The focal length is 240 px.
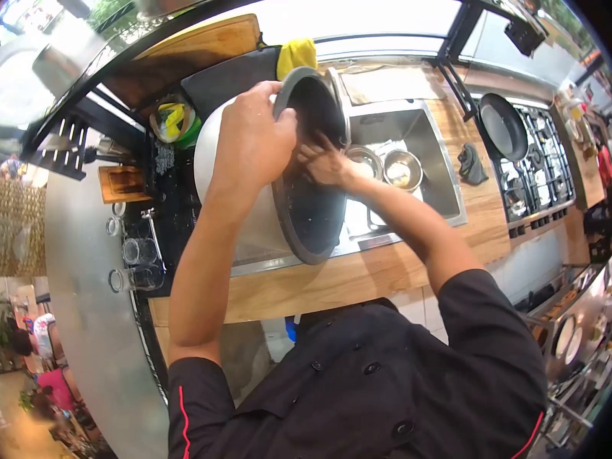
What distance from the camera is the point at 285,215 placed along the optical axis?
30.5cm

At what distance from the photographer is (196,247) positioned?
236mm

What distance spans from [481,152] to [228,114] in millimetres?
782

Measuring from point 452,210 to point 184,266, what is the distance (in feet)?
2.341

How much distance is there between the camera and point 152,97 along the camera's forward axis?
1.681 feet

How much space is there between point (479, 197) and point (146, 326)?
115.0 centimetres

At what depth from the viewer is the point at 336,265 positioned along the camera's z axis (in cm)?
58.2

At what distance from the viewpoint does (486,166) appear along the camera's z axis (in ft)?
1.929

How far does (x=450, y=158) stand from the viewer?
595 millimetres

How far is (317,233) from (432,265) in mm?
308

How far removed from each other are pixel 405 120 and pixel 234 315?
834 mm

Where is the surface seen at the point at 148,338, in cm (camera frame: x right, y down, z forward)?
(-51.5, 36.5, 59.2)

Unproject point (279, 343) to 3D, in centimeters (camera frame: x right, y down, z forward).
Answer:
(-16.0, 72.9, 137.2)

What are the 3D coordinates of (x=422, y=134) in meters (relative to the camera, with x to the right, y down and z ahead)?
(0.393, -0.313, 0.671)

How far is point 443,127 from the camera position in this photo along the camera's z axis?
1.979 feet

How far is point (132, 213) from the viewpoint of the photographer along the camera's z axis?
23.72 inches

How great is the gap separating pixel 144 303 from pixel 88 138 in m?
0.563

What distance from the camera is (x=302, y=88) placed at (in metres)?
0.589
